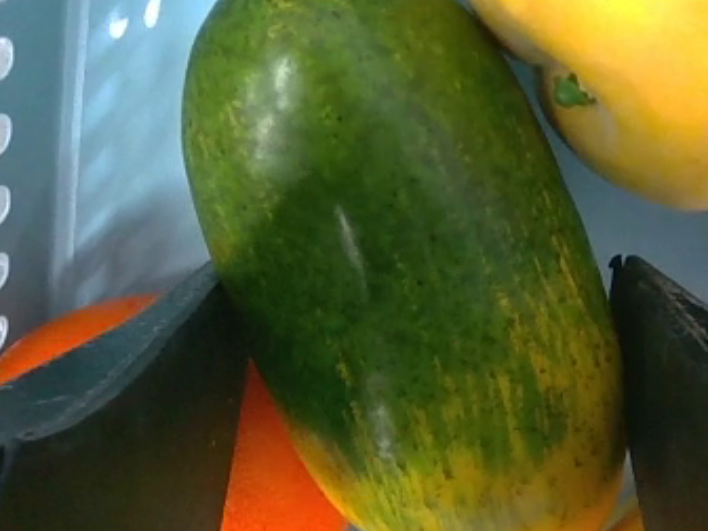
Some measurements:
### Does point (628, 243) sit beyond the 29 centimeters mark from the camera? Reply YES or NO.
NO.

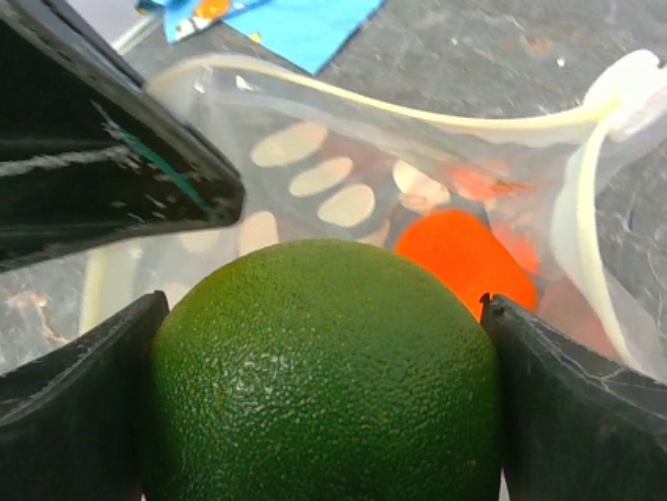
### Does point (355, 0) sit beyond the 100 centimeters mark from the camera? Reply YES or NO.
NO.

